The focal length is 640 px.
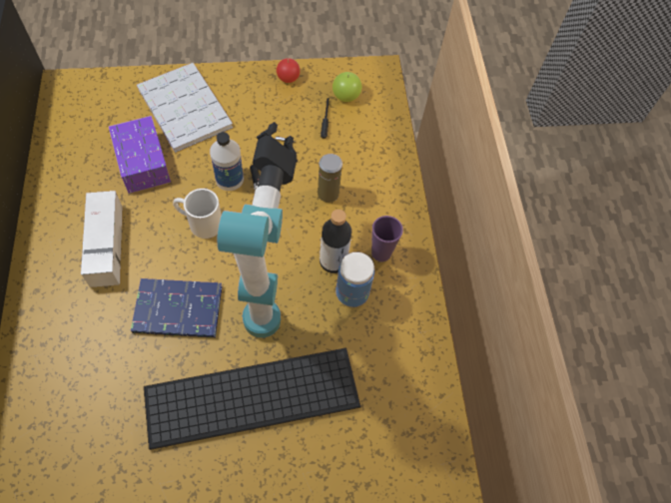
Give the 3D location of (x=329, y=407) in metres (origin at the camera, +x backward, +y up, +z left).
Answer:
(-1.304, -0.320, 0.014)

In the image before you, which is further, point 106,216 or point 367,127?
point 367,127

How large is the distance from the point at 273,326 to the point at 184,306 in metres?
0.20

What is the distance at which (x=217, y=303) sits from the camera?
1.40 m

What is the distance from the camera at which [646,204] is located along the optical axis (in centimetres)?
268.9

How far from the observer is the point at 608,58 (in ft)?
8.23

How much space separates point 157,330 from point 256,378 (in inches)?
9.50

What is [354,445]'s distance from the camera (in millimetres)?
1285

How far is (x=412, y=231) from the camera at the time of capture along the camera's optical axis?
1530 mm

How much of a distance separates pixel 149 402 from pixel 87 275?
31.3 cm

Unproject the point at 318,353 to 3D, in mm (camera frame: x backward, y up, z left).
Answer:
(-1357, -218, 37)

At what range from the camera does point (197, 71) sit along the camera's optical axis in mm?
1709

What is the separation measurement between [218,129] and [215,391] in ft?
2.24

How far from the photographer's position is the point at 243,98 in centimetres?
169.6

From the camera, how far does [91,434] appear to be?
126.3 cm

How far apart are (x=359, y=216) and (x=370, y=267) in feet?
0.80

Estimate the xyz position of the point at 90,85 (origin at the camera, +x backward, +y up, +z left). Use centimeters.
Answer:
(-169.0, 44.9, 66.2)

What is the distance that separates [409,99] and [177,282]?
179.9 centimetres

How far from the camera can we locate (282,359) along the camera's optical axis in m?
1.35
